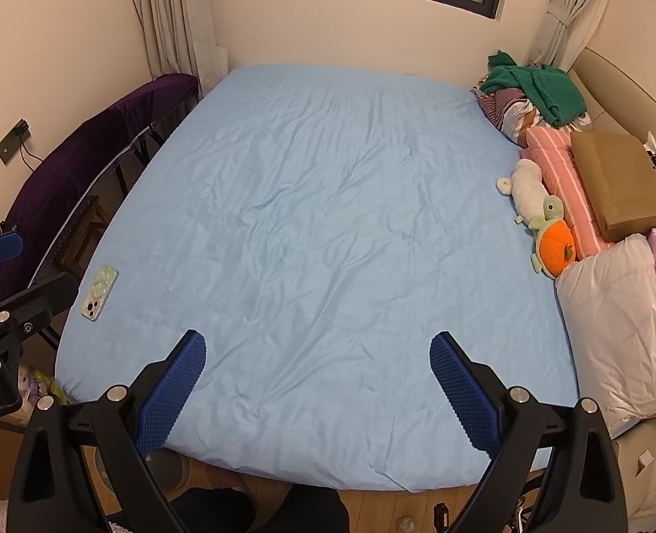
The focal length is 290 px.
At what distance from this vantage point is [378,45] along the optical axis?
117.2 centimetres

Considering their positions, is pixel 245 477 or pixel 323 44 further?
pixel 323 44

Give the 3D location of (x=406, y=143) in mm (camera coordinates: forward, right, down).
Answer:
(927, 282, -434)

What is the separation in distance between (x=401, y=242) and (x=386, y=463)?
51.8 cm

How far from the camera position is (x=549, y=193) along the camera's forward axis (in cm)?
75.7

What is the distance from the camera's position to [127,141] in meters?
0.888

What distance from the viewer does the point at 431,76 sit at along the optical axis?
50.23 inches

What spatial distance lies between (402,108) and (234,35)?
1.040m

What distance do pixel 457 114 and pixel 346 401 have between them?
1241 mm

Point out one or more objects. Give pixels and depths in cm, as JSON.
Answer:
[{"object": "phone", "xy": [98, 292], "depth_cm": 59.1}]

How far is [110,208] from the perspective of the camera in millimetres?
1174

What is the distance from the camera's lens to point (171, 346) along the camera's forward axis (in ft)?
1.812

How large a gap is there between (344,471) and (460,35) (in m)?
1.834

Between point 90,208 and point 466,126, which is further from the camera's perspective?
point 466,126

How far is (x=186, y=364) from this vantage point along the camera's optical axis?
92 mm

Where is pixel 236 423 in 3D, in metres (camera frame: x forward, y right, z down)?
(0.483, -0.176, 0.310)

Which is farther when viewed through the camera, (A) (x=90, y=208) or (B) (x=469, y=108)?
(B) (x=469, y=108)

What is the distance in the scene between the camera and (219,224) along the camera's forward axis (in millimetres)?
722
